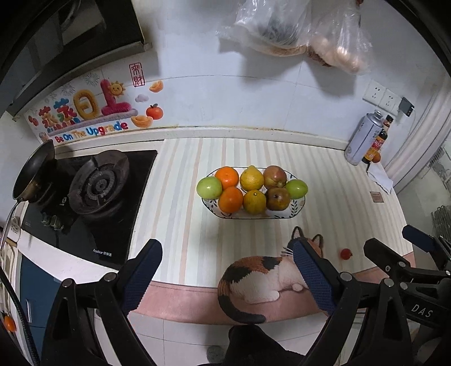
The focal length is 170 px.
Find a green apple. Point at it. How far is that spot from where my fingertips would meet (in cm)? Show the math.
Where the fingertips would meet: at (226, 236), depth ≈ 13.1 cm
Green apple: at (296, 189), depth ≈ 42.1 cm
Ahead = object depth − fingertip depth = 42.1 − 13.1 = 29.0 cm
Right of the fingertips ≈ 18.0 cm
Down from the fingertips ≈ -3.9 cm
Straight-line distance = √(ahead² + right² + down²) = √(29.0² + 18.0² + (-3.9)²) = 34.4 cm
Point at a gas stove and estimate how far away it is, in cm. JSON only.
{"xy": [93, 191], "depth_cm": 44.0}
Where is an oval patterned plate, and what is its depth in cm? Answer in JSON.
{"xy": [296, 210], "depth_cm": 42.8}
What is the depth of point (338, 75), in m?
0.356
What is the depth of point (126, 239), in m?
0.388
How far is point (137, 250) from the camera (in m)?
0.378
